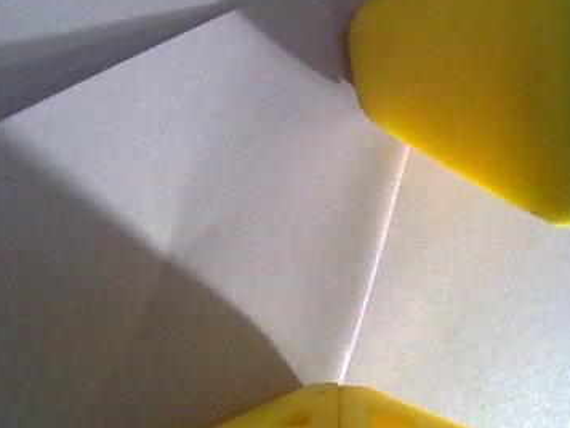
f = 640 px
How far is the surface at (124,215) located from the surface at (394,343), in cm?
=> about 5 cm
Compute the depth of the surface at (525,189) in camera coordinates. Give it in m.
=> about 0.07 m
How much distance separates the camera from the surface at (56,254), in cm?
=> about 8 cm
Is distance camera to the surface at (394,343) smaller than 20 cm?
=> yes
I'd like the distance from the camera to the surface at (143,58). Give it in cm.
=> about 8 cm
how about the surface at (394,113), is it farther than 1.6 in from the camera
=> yes
